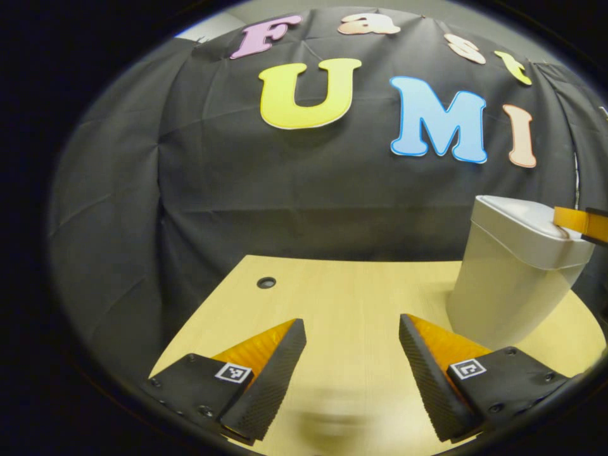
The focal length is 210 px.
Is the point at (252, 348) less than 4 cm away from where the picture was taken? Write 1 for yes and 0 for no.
0
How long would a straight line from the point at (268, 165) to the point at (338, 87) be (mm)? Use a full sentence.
The estimated distance from the point at (338, 87) to the point at (268, 165) is 372 mm.
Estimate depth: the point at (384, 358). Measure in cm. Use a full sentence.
Looking through the camera, the point at (384, 358) is about 27.9 cm away.
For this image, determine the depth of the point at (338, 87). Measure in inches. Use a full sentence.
The camera is separated from the point at (338, 87) by 19.4 in.
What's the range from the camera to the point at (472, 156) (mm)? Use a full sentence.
The point at (472, 156) appears at a camera distance of 469 mm.
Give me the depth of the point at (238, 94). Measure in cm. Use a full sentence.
Seen from the camera, the point at (238, 94) lies at a depth of 55.8 cm.
